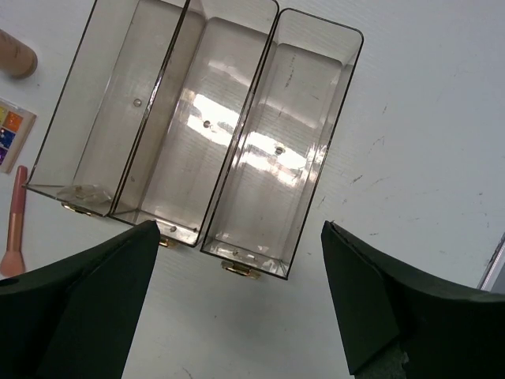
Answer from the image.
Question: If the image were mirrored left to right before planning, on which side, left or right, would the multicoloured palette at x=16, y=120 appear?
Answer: Right.

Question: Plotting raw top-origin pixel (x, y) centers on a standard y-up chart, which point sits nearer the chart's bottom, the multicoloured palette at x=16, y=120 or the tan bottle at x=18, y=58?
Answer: The tan bottle.

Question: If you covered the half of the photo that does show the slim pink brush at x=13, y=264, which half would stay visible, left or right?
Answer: Right.

